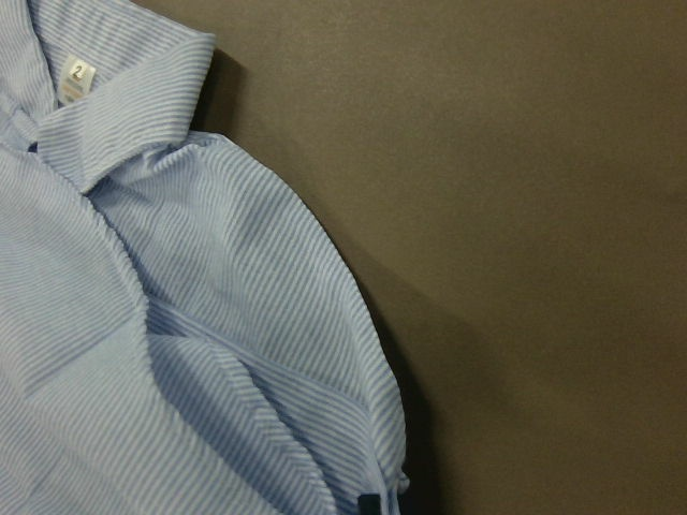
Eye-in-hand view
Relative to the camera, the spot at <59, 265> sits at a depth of 0.22 m.
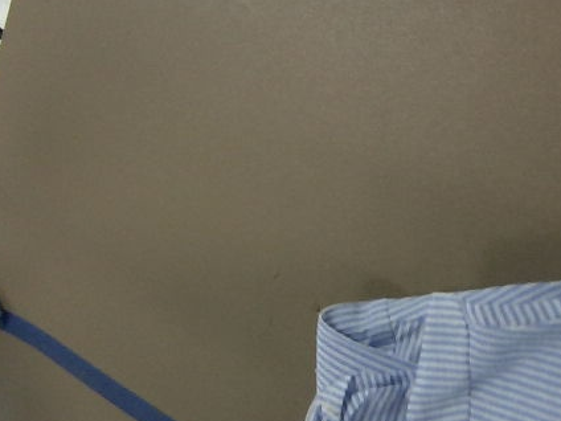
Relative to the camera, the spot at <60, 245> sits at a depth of 0.30 m.
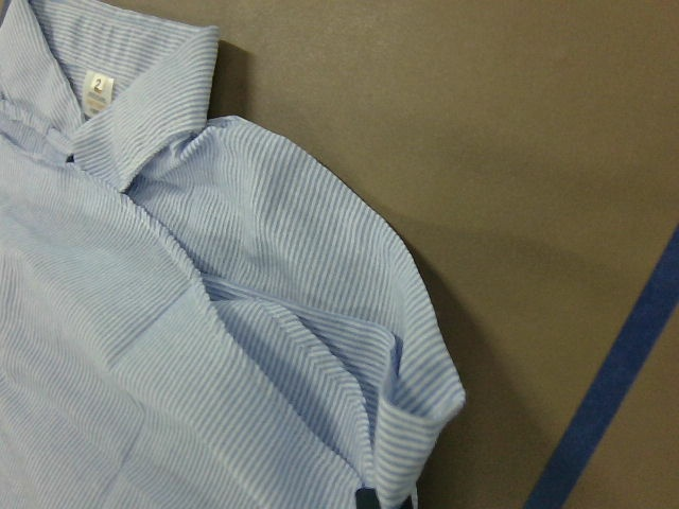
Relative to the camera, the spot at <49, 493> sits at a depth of 0.26 m.
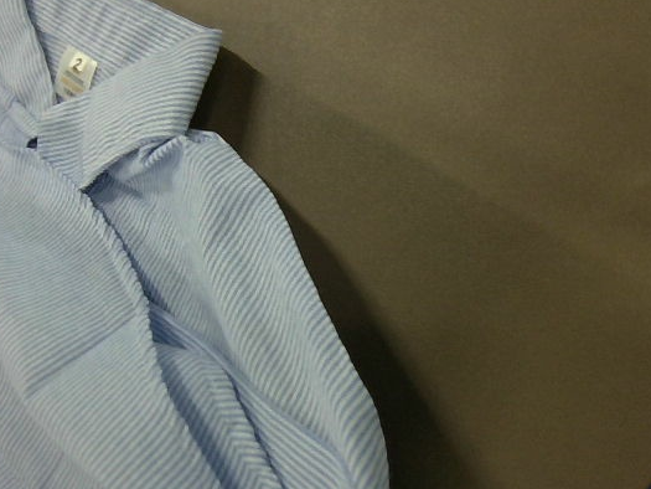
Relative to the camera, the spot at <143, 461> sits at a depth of 0.19 m.
